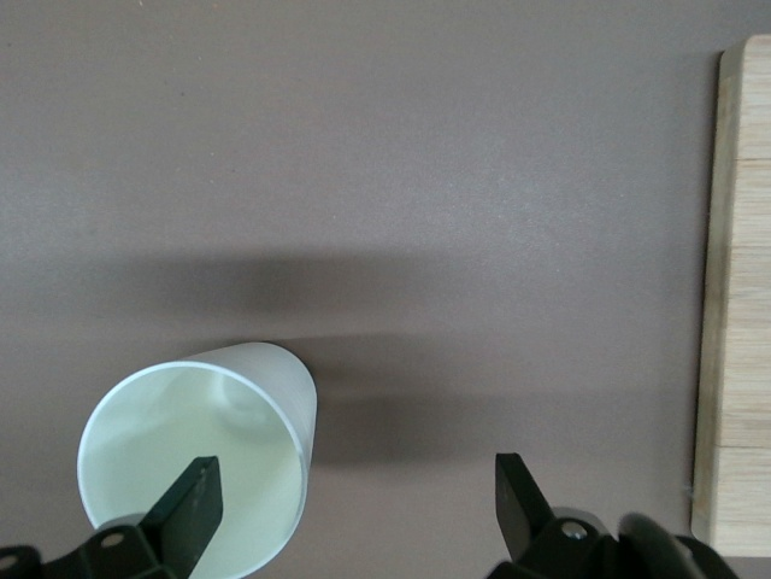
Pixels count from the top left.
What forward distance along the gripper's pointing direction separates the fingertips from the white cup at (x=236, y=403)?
Approximately 6.7 cm.
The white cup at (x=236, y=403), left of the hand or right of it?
Left for the white cup at (x=236, y=403).
